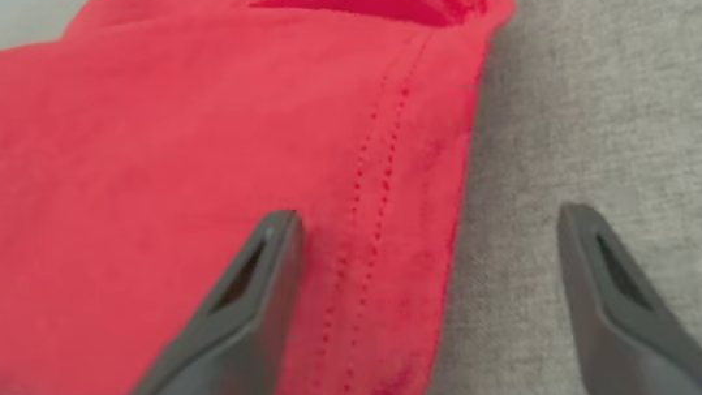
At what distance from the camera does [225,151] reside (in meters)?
0.142

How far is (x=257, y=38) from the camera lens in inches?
6.25

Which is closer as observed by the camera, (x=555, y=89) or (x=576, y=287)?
(x=576, y=287)

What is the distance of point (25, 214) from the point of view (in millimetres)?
160

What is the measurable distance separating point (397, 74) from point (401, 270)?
0.135ft

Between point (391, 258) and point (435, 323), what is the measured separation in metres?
0.014

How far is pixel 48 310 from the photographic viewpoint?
0.479ft

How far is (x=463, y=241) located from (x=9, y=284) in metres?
0.103

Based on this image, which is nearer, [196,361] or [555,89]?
[196,361]

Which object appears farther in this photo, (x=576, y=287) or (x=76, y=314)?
(x=76, y=314)

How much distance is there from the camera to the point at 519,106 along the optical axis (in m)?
0.139

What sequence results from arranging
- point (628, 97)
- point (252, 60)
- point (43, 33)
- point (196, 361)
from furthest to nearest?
point (43, 33) → point (252, 60) → point (628, 97) → point (196, 361)

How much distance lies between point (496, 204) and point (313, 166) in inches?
1.49

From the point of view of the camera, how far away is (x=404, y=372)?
4.41 inches

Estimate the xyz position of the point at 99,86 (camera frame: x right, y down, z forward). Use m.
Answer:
(-0.064, -0.028, 0.168)

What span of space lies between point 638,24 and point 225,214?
0.321 ft

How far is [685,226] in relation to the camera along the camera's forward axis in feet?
0.346

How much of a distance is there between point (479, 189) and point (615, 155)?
1.10 inches

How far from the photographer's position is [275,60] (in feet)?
0.500

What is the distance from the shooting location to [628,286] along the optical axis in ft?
0.283

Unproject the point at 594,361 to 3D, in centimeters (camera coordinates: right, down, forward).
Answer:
(3.3, 2.2, 8.5)

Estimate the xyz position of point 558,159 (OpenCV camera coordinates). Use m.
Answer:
(0.042, -0.008, 0.126)

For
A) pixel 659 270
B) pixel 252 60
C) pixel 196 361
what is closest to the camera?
pixel 196 361
